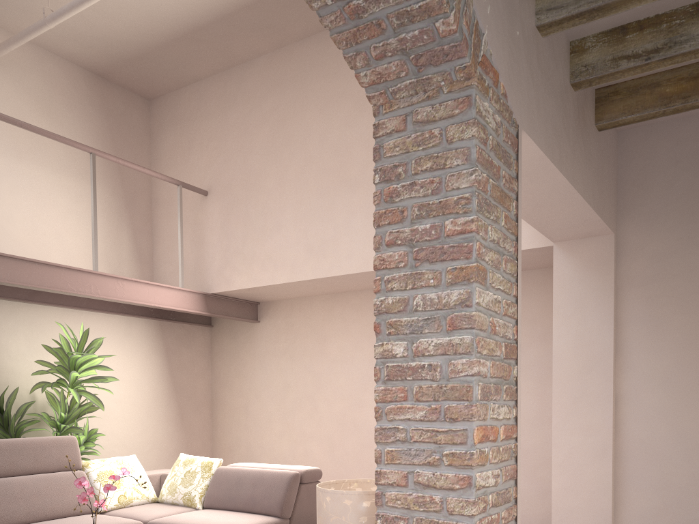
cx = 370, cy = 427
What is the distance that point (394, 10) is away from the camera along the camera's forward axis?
1872mm

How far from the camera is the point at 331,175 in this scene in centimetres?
514

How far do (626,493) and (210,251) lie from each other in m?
4.27

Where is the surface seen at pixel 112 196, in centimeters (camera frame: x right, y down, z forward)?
(-248, -222, 595)

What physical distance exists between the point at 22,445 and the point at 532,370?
3.81 meters

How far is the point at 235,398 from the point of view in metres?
6.74

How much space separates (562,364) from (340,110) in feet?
9.25

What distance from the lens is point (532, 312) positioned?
497cm

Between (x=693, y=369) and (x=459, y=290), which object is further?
(x=693, y=369)

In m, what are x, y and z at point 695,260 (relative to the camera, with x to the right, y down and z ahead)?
(1.97, -1.01, 3.74)

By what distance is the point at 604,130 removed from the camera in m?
3.48

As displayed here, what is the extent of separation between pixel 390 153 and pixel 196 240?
429 centimetres

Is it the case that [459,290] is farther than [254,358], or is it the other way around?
[254,358]

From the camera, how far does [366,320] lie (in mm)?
5809

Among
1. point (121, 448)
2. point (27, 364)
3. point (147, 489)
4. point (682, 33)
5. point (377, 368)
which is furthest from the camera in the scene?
point (121, 448)

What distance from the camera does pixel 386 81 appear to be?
2.11 meters

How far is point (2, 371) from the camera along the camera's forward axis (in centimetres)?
502

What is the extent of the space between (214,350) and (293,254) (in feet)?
6.44

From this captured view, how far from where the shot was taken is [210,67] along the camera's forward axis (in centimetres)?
568

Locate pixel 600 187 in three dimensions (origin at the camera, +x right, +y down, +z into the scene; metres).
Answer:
(1.32, -1.38, 3.55)

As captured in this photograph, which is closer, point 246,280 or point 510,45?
point 510,45

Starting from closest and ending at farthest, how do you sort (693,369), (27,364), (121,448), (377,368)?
(377,368), (693,369), (27,364), (121,448)

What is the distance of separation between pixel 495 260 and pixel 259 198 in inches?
156
